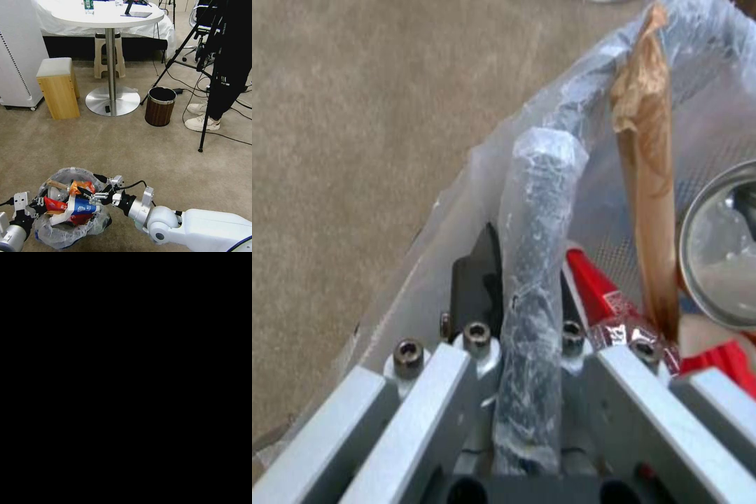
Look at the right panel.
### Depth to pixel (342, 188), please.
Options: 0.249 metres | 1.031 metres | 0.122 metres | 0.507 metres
0.507 metres

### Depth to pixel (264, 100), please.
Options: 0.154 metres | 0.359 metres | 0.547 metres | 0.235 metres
0.547 metres

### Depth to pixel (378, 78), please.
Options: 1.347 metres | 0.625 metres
0.625 metres

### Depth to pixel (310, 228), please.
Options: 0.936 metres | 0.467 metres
0.467 metres

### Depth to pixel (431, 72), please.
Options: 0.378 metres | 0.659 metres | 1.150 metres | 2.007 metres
0.659 metres

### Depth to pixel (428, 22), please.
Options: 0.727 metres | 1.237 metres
0.727 metres

